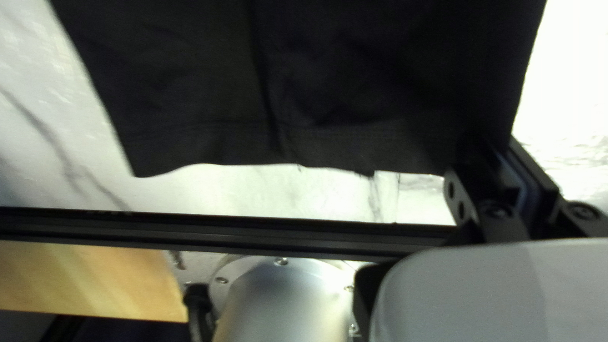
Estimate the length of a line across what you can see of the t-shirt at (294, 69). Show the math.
True size ≈ 19.2 cm
Edges: (87, 69), (526, 69)
Apparent size = 526 - 87 = 439 px
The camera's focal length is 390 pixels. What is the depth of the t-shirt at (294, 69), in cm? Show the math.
Distance = focal length · true size / apparent size = 390 · 19.2 / 439 = 17.1 cm
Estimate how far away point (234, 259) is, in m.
0.295
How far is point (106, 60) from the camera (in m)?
0.182
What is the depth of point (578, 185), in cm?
21.8
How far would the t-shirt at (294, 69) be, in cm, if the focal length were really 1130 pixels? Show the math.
Distance = focal length · true size / apparent size = 1130 · 19.2 / 439 = 49.4 cm
